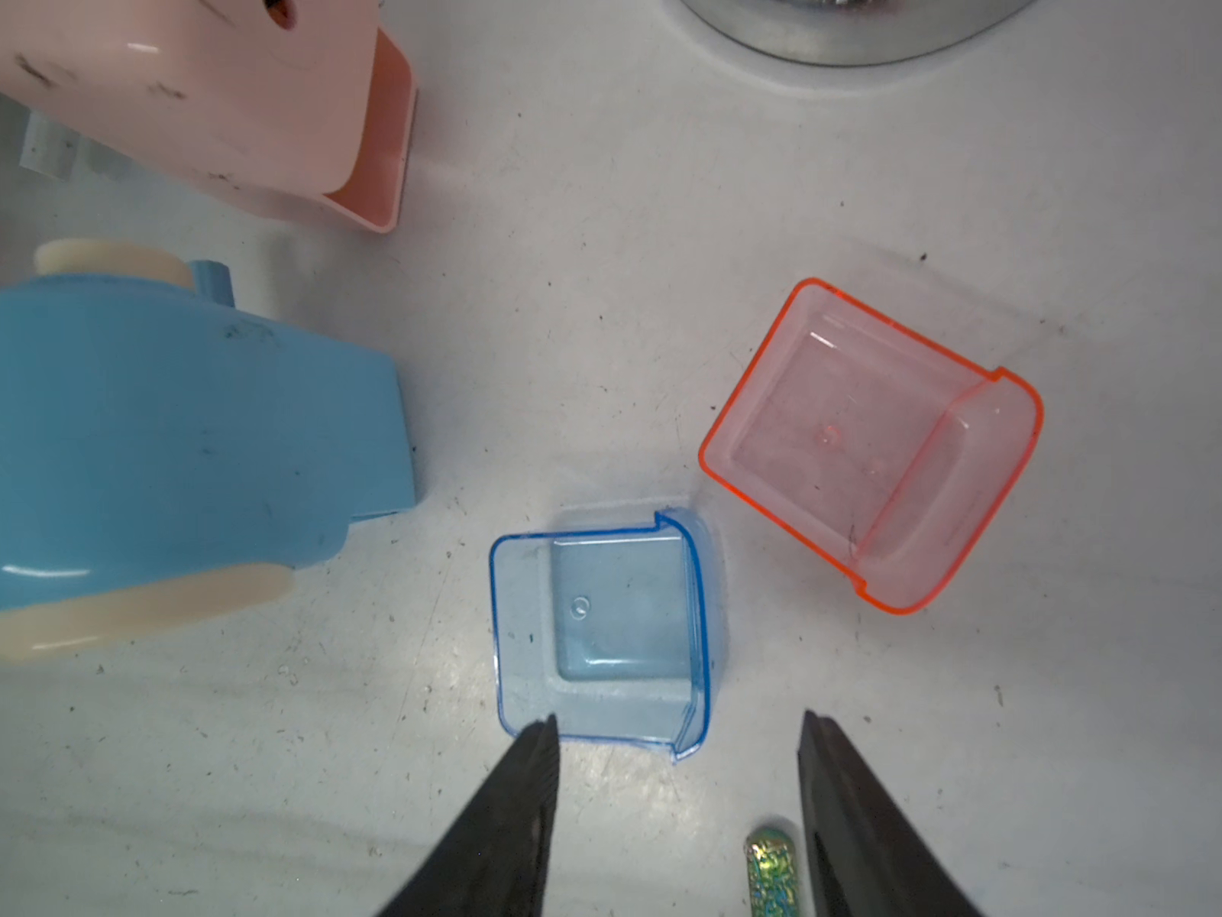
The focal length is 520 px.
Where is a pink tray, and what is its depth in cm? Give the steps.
Location: (868, 445)
Opposite edges: (747, 368), (992, 519)
Size in the image = sqrt((992 - 747)**2 + (519 - 368)**2) = 288 px
Actual size ~ 7.9 cm
Distance = focal length * actual size / size in the image = 520 * 7.9 / 288 = 14.3 cm
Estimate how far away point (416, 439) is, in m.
0.17
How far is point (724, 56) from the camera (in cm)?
15.6
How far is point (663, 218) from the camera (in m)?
0.16
